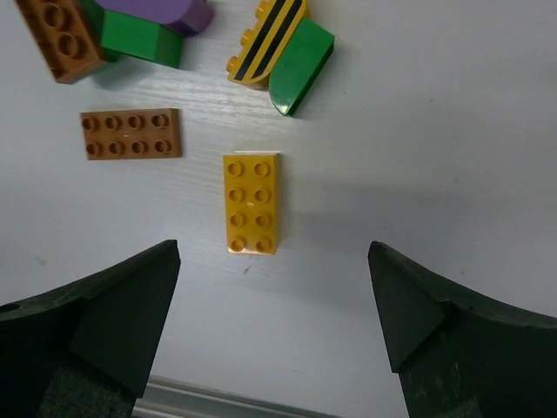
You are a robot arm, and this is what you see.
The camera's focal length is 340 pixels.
Question: Which way in the image should the green lego seen at column 310, row 47 be dragged so it ends up nearer the purple lego seen at column 188, row 17, left or right?
Answer: left

Question: Split the photo with one vertical cut so the purple lego seen at column 188, row 17 and the green lego seen at column 310, row 47 land in different parts: is the green lego seen at column 310, row 47 in the left or right part?
Answer: right

